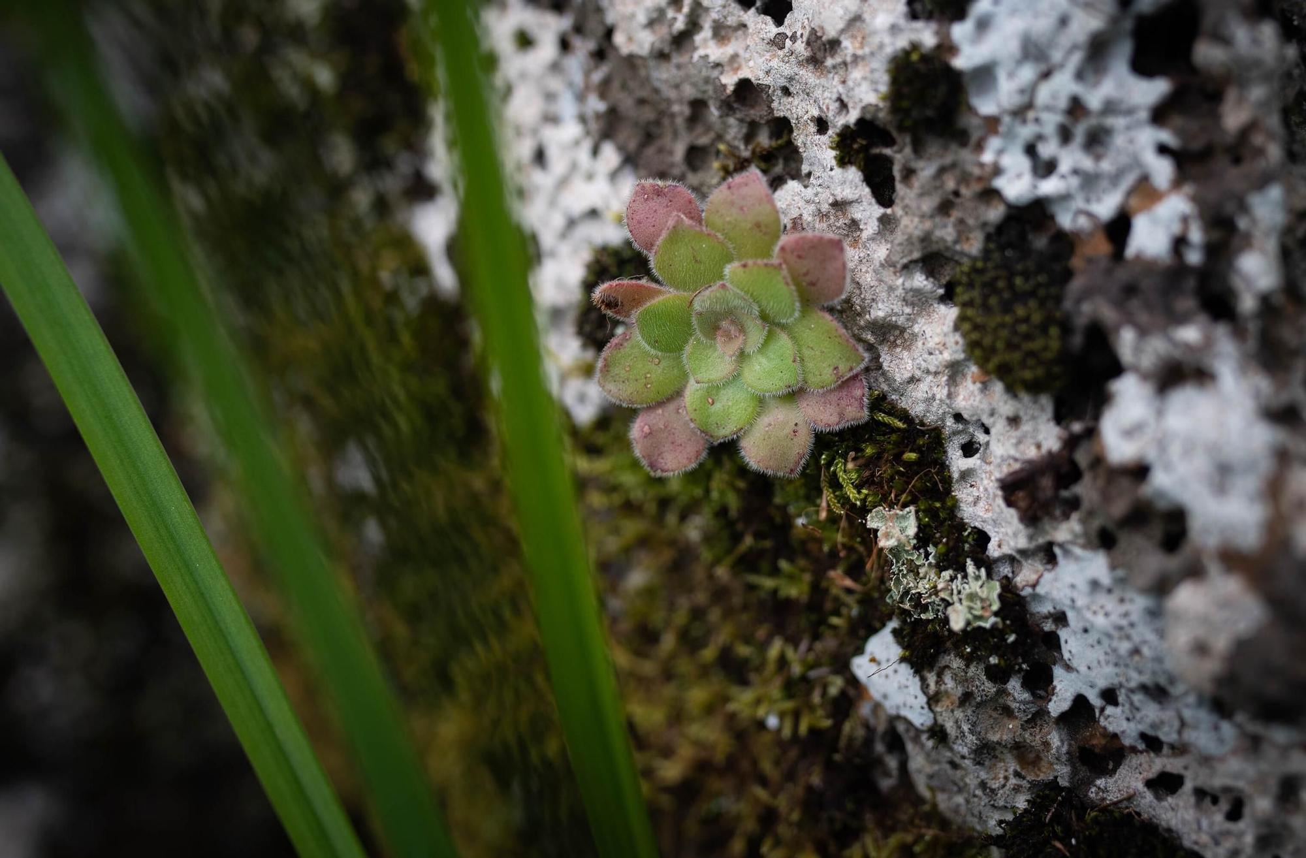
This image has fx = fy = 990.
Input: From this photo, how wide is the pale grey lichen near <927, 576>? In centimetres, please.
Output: 1.4 cm
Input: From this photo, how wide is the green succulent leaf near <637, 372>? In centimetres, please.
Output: 1.1 cm
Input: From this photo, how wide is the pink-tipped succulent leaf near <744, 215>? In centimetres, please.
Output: 1.2 cm
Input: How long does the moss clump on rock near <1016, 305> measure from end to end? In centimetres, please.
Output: 2.7 cm
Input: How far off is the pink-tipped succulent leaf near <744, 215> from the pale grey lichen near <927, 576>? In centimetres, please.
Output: 6.9 cm
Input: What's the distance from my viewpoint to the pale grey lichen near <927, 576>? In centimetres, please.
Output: 16.9 cm
